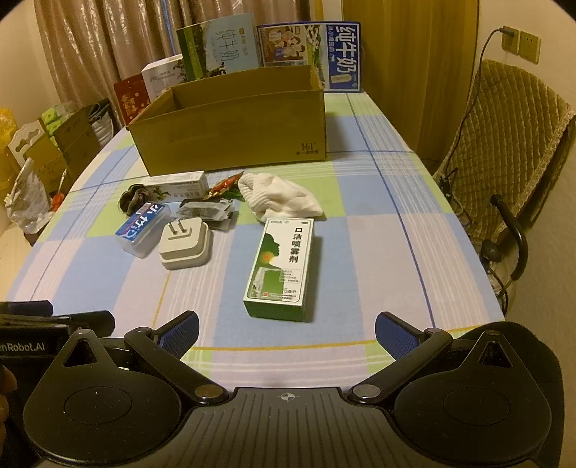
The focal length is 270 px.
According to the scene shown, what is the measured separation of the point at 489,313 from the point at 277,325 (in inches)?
9.29

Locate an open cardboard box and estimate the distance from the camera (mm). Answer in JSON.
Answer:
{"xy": [234, 133], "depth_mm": 403}

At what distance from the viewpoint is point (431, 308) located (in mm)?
250

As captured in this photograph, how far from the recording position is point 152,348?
73mm

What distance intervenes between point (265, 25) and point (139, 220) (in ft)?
2.03

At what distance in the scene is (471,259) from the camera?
282 millimetres

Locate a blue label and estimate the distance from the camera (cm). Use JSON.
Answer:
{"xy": [143, 226], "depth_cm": 33.4}

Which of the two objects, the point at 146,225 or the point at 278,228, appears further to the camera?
the point at 146,225

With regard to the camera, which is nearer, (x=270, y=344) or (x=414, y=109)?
(x=270, y=344)

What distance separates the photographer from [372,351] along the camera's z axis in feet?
0.76

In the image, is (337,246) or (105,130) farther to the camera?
(105,130)

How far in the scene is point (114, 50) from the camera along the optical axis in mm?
1078

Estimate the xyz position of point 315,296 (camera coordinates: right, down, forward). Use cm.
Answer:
(2.8, 4.9, 27.8)

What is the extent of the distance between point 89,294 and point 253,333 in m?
0.25

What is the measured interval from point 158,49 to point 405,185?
5.533 feet

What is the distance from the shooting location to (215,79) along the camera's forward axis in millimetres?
503

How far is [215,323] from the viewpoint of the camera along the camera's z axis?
0.27 meters

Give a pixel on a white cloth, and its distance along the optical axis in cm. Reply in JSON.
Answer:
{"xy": [280, 198], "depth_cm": 33.0}

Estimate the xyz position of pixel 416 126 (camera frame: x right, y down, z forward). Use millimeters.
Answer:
(485, -465, 866)

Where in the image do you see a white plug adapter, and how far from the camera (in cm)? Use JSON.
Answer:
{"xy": [185, 245], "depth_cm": 30.7}

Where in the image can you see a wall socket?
(514, 40)

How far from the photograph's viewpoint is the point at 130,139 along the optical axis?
25.41 inches

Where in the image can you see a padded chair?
(511, 144)
